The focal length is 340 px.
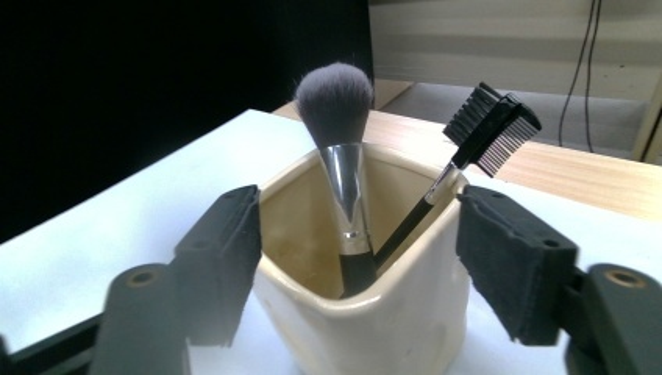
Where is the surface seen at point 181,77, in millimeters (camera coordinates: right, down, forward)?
(-413, -304, 939)

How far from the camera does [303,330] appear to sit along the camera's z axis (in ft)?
0.41

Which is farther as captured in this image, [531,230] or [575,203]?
[575,203]

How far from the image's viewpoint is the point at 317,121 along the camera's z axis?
15.3 centimetres

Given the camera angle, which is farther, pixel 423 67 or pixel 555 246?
pixel 423 67

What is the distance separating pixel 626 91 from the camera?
107.4cm

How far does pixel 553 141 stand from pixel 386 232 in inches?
54.98

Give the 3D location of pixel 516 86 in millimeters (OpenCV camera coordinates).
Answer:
(698, -377, 1269)

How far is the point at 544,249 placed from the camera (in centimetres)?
6.4

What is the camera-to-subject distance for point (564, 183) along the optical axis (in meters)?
0.29

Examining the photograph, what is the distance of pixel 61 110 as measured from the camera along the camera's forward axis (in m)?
0.81

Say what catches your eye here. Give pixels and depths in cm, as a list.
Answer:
- comb [494,119]: 11.2 cm
- cup [352,313]: 9.9 cm
- brush [339,94]: 15.0 cm

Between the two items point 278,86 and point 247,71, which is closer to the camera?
point 247,71

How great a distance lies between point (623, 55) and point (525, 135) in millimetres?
1295

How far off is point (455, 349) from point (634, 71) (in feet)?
4.26

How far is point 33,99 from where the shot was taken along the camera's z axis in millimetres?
784

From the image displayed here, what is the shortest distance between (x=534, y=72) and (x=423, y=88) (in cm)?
44.9

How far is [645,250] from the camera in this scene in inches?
8.14
